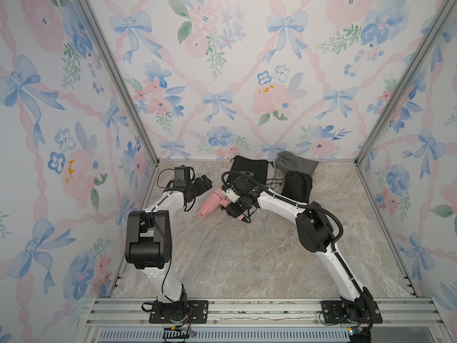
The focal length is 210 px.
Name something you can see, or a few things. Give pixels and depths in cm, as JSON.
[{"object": "grey drawstring pouch", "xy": [286, 161], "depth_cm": 112.7}]
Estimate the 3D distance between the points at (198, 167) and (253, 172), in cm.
30.7
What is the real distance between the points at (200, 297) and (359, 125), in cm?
107.5
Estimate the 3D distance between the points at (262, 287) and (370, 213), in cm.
62.1
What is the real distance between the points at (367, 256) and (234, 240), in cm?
55.8
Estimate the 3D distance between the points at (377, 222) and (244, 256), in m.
0.640
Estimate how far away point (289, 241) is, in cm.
92.7
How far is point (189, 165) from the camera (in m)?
1.213
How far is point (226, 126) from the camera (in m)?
1.102
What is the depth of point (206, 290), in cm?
80.6
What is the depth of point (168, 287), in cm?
58.8
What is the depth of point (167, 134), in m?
1.120
